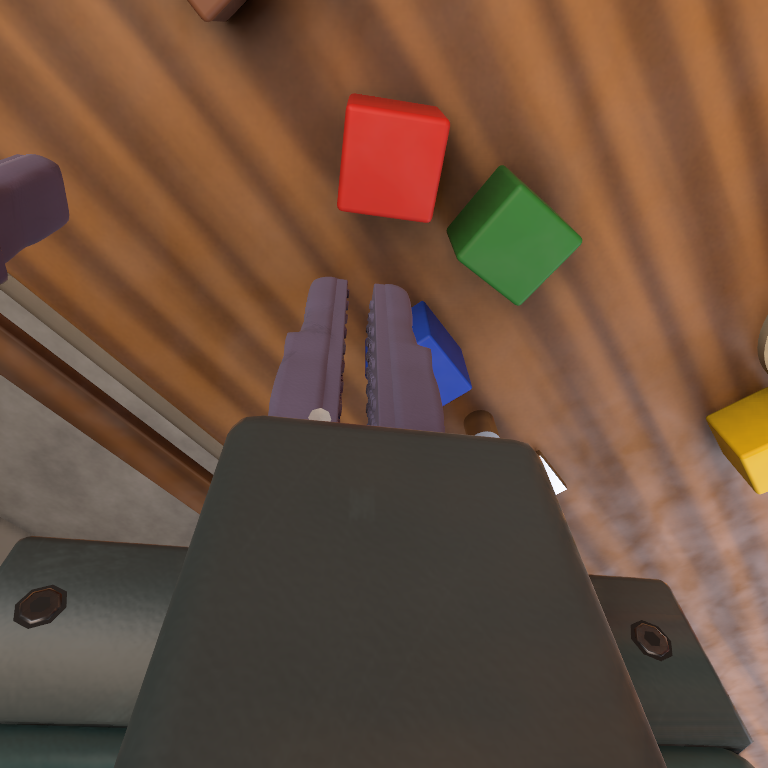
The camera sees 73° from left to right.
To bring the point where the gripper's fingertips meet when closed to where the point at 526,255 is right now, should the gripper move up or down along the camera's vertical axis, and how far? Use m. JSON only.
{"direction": "up", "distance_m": 0.045}

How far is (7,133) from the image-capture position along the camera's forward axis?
0.29 metres

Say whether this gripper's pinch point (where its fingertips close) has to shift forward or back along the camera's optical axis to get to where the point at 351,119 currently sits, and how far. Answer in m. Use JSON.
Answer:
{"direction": "forward", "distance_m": 0.077}

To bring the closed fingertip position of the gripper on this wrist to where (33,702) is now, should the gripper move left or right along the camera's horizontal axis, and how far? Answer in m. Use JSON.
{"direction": "left", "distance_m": 0.023}

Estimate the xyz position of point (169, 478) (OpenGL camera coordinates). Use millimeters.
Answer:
(-172, -76, -418)

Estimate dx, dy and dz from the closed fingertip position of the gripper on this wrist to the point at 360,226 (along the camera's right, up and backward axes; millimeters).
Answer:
(-6, 72, -155)

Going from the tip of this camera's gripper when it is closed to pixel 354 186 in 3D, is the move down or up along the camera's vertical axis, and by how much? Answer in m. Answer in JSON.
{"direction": "up", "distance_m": 0.073}

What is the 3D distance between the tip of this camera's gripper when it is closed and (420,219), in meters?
0.12

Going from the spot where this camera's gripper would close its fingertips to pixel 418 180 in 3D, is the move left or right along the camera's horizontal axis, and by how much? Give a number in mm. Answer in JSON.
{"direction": "right", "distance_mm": 25}

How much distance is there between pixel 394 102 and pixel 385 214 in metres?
0.06

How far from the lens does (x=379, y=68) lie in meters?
0.28

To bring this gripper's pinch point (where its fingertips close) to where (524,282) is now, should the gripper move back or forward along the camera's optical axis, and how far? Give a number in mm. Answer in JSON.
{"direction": "forward", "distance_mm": 125}

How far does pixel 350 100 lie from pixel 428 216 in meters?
0.07

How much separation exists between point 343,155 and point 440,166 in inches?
1.88

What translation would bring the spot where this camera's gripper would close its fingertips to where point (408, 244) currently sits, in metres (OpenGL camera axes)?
(0.024, 0.063, -0.162)

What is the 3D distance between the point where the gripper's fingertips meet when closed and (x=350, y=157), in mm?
121

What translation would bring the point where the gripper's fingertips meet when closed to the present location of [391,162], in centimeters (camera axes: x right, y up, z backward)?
(1.2, 8.3, -8.8)

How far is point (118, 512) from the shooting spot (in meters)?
1.82

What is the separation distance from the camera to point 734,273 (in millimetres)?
346

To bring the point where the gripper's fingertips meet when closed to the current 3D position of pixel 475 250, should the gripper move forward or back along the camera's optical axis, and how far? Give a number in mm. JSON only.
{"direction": "forward", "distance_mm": 114}
